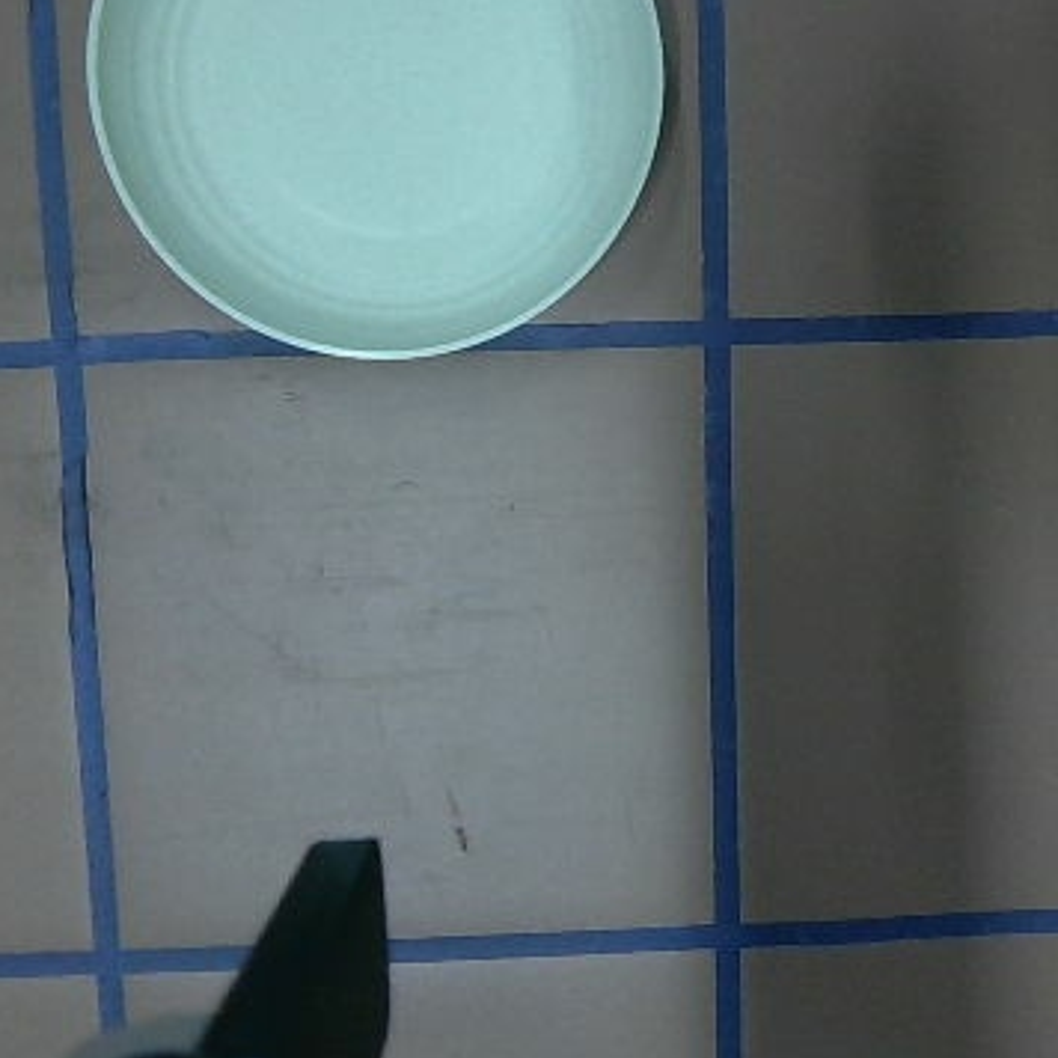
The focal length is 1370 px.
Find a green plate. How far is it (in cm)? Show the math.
Location: (372, 34)
Edges: (90, 69), (661, 69)
Span in the image = 661 − 90 = 571 px
Actual span ≈ 19.9 cm
Distance = focal length × actual span / span in the image = 1370 × 19.9 / 571 = 47.7 cm
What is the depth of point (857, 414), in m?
0.528
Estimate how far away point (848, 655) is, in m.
0.537
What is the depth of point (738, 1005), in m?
0.549
